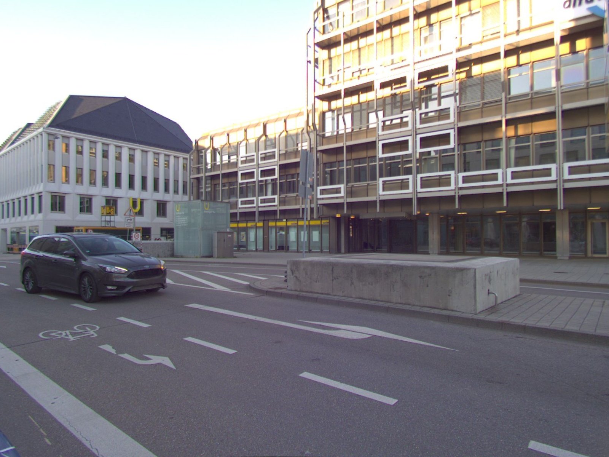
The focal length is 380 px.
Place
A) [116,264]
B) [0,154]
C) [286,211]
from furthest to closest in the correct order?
[0,154], [286,211], [116,264]

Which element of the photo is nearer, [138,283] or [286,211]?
[138,283]

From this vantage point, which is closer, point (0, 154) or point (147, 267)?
point (147, 267)

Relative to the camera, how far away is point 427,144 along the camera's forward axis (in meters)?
25.6

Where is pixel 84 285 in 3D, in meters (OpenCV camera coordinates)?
(-4.61, 1.17, 7.65)

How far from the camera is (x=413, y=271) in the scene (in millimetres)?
6728

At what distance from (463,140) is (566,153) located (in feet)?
19.5

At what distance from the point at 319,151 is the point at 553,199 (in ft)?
50.4

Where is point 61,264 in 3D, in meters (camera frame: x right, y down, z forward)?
(-5.45, 0.78, 8.14)

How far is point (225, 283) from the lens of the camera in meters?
10.9

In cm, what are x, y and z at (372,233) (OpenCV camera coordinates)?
(680, 48, 3873)

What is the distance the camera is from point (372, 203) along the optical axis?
90.6 ft

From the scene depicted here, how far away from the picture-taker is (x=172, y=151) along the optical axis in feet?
169

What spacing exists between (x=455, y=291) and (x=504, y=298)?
1.60 metres

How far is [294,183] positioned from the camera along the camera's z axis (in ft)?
132

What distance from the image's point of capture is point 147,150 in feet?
158

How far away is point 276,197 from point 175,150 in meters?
24.7

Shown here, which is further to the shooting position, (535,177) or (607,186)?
(535,177)

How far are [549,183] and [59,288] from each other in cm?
2286

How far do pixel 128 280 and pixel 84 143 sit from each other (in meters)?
41.8

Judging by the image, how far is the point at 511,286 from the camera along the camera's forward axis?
26.0 ft

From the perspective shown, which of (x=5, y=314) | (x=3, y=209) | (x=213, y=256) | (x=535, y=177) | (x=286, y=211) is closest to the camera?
(x=5, y=314)

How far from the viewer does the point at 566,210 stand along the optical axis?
23932 mm
